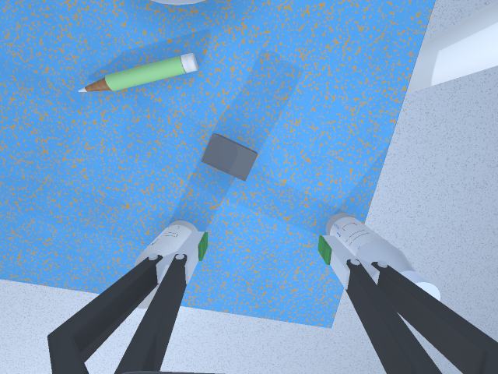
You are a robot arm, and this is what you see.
1. How much distance separates the camera from the marker?
(A) 216 mm
(B) 466 mm
(C) 1005 mm
A
2. How far apart are the jaw tips and the block?
(A) 95 mm
(B) 45 mm
(C) 21 mm
A
3. Give the straight-line distance between the bottle @ column 374, row 248 and the tool tip.
(A) 55 mm
(B) 429 mm
(C) 217 mm
(D) 110 mm
D
4. would 51 mm of forward travel leave the gripper short of the point at column 352, row 152
(A) Yes
(B) No
A
5. if the hand moves 52 mm straight ahead, does it still fall short of the point at column 303, row 214
(A) No
(B) Yes
B
